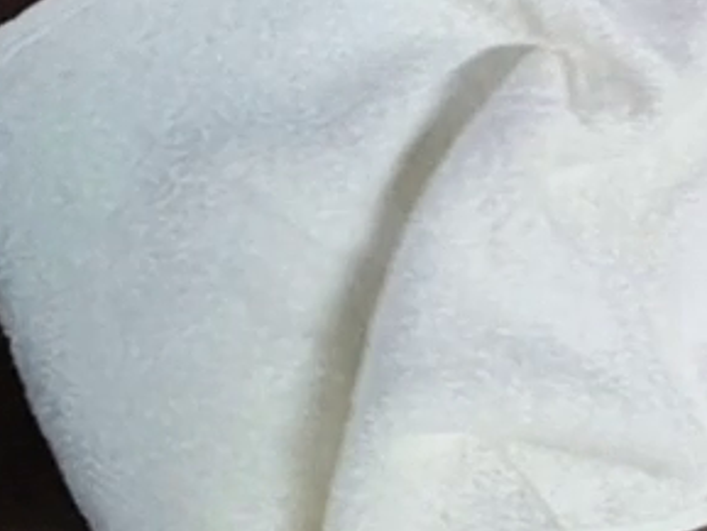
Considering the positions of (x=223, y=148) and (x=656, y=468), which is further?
(x=656, y=468)

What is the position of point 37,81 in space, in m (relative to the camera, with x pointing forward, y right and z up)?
(0.157, -0.062, 0.039)

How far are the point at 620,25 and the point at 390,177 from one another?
99mm

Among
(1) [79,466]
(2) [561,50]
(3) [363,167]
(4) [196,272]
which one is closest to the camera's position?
(1) [79,466]

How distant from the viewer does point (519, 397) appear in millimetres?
174

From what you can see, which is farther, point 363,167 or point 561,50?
point 561,50

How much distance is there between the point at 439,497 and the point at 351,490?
2.0 centimetres

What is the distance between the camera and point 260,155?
0.570ft

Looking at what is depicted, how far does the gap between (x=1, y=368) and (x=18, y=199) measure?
3.5 centimetres

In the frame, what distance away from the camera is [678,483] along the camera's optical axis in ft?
0.717

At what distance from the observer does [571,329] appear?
0.195 m

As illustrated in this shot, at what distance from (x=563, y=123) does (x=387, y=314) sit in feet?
0.258

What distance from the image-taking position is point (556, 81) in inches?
8.12

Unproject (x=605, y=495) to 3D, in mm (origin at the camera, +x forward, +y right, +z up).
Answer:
(208, 69, -59)

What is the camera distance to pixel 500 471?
0.169 metres

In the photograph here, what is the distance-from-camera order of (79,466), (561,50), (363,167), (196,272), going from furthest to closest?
(561,50), (363,167), (196,272), (79,466)

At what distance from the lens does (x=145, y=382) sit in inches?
5.72

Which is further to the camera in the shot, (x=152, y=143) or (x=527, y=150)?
(x=527, y=150)

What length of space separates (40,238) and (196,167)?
0.036 m

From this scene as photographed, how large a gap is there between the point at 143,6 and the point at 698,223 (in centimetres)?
16.7

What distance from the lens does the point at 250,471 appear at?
14.8 cm

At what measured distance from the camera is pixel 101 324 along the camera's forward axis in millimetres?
146

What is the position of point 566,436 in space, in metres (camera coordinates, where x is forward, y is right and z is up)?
(0.191, 0.052, -0.039)
